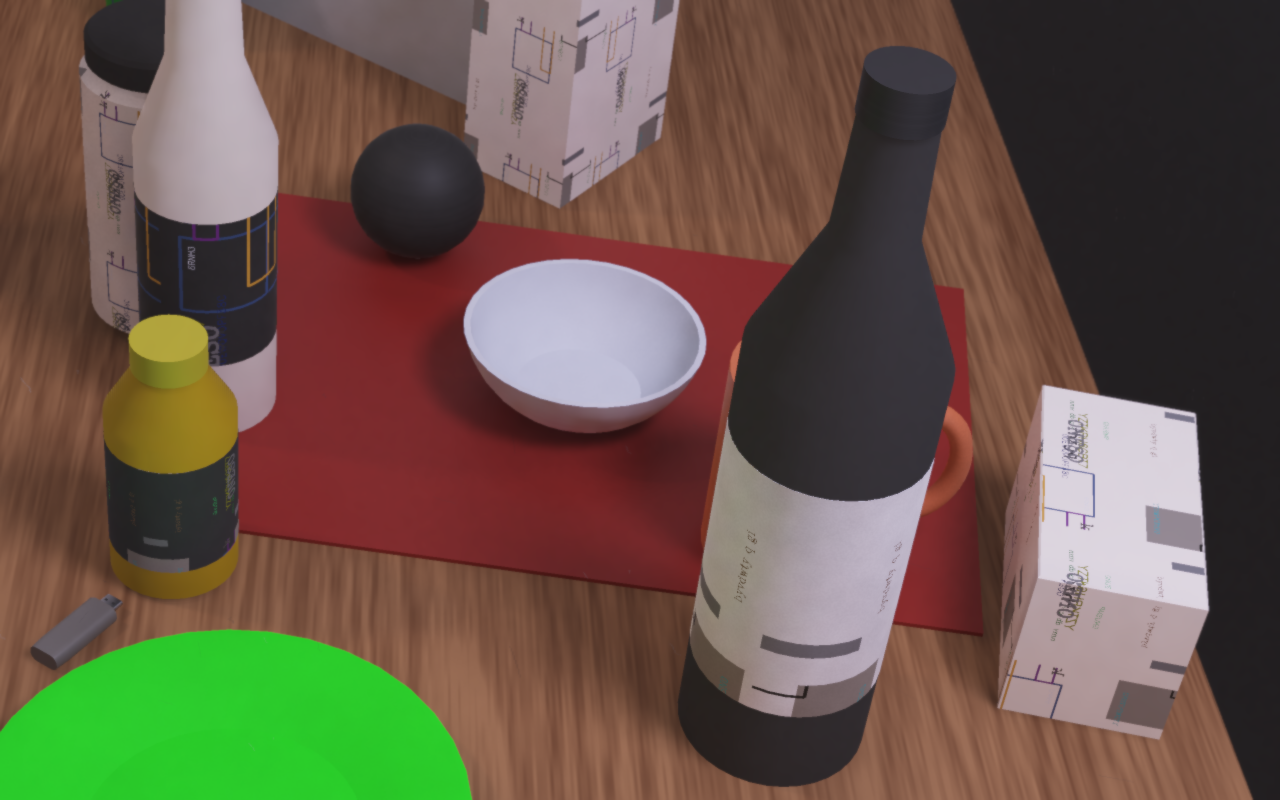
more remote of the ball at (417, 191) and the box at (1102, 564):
ball
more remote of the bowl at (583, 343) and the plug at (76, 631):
bowl
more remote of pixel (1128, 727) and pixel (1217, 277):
pixel (1217, 277)
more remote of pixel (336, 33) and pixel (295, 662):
pixel (336, 33)
